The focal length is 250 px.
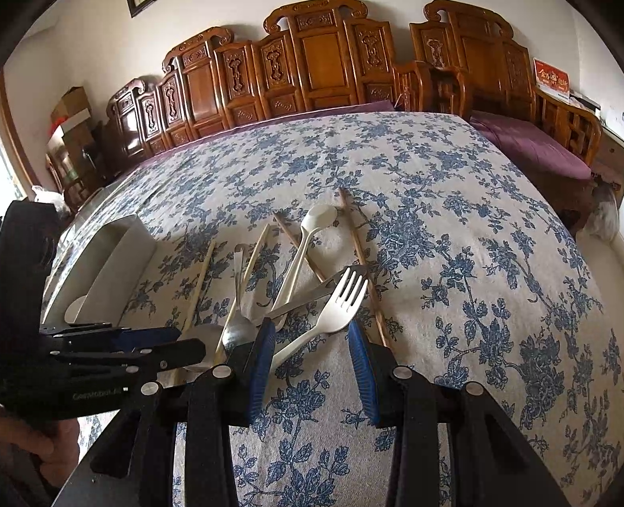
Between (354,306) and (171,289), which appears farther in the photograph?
(171,289)

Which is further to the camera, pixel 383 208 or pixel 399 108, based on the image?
pixel 399 108

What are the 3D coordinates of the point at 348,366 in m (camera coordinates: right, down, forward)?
(0.024, 0.073, 0.146)

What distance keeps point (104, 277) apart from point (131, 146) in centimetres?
182.6

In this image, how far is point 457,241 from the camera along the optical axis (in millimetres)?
200

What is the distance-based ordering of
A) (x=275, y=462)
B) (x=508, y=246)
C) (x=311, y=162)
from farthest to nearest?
1. (x=311, y=162)
2. (x=508, y=246)
3. (x=275, y=462)

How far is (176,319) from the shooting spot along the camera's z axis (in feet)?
0.656

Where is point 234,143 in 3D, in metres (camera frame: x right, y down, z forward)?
(-0.191, -0.275, 0.546)

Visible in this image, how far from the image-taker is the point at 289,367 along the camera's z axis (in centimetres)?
15.3

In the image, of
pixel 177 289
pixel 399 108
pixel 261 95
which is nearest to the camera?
pixel 177 289

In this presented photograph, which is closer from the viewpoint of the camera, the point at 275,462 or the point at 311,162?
the point at 275,462

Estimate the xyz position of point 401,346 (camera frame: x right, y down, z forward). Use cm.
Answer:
(6.0, 6.2, 14.7)

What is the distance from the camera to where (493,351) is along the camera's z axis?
0.125 m

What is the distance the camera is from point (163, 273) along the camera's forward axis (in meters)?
0.251

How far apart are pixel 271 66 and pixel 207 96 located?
411mm

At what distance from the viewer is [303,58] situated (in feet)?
3.058

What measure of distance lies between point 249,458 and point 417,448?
123 mm

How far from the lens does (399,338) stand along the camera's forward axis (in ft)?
0.498

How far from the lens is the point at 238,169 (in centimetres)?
40.8

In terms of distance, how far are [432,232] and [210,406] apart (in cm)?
22.2

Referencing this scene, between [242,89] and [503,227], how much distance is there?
1.342 m

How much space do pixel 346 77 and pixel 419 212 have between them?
1.080 meters

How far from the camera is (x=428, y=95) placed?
1.682ft
